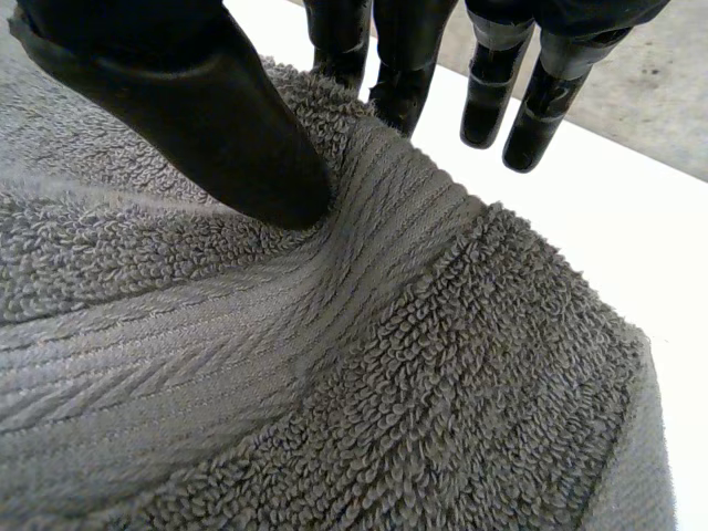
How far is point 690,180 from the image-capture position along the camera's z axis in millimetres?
449

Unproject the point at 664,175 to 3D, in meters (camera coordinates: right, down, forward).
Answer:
(0.325, -0.090, 0.446)

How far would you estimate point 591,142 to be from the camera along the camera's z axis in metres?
0.472

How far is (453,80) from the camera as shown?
21.30 inches

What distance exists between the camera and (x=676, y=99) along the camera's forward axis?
17.83 inches

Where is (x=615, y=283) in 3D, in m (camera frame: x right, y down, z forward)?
(0.197, 0.016, 0.320)

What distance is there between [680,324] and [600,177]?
0.557ft

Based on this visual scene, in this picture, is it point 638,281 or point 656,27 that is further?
point 656,27

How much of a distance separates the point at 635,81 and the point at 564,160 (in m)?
0.146

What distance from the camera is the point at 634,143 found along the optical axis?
0.487 meters

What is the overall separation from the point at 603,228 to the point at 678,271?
62mm

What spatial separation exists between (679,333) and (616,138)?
0.287 meters

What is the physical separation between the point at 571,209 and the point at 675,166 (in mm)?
202

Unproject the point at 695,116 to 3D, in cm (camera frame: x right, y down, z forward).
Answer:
(35.8, -15.1, 44.8)

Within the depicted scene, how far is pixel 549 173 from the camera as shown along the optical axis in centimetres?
40.5

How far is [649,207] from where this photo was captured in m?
0.390

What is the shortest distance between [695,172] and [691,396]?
30.5 cm

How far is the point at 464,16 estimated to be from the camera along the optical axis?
56.2cm

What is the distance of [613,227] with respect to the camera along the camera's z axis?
0.361 metres
